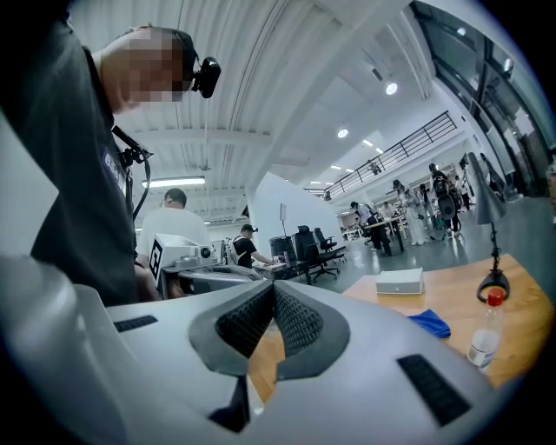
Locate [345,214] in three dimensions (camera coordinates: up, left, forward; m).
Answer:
(0.205, -2.684, 4.827)

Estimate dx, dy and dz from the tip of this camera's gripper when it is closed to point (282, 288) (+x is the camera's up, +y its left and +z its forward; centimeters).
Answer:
(0.0, -1.1, -1.1)

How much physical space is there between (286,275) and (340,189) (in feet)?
14.971

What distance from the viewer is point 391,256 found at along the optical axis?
7.145ft

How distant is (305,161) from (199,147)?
3.164 m

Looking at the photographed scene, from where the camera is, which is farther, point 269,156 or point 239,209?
point 239,209

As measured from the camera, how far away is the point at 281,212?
10.454ft

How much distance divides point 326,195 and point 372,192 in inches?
79.66

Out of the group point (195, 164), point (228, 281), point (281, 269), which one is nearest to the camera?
point (228, 281)

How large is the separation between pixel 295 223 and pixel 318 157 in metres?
2.288

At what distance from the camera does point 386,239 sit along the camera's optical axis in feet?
8.022

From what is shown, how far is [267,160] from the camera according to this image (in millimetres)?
2301

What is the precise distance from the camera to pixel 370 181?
14.865 ft

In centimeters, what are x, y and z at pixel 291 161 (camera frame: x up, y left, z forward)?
(179.6, -44.3, 384.1)

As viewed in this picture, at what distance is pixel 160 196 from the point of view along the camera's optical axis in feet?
8.798

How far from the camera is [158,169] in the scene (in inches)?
75.24

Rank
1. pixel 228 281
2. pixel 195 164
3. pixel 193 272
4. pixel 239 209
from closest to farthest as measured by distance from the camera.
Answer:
pixel 228 281, pixel 193 272, pixel 195 164, pixel 239 209

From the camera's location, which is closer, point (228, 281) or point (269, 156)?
point (228, 281)

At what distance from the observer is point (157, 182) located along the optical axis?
69.80 inches

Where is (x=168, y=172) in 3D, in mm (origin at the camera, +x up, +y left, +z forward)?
(933, 2165, 2090)

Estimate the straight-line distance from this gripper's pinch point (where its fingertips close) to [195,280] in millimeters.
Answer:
102

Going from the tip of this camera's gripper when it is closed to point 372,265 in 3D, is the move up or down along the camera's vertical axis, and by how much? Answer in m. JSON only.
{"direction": "down", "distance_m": 0.854}

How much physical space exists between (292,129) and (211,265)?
2.048 meters

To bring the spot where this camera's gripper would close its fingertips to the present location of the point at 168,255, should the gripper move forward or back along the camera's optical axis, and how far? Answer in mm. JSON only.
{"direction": "forward", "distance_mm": 46}

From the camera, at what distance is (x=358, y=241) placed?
4512 mm

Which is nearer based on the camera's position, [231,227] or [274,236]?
[274,236]

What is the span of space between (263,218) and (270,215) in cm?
21.2
